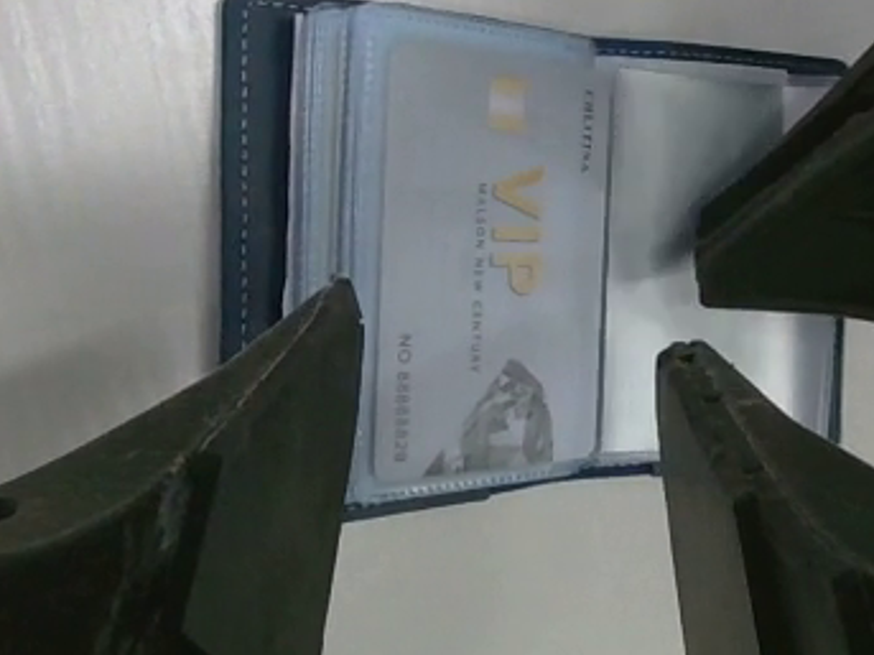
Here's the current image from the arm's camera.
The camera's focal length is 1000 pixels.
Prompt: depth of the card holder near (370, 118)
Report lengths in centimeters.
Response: Around 18.7 centimeters

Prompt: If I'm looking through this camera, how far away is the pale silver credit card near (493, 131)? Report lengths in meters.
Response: Around 0.203 meters

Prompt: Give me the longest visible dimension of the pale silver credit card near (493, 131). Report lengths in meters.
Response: Around 0.087 meters

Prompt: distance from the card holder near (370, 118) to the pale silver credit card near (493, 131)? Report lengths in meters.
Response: Around 0.027 meters

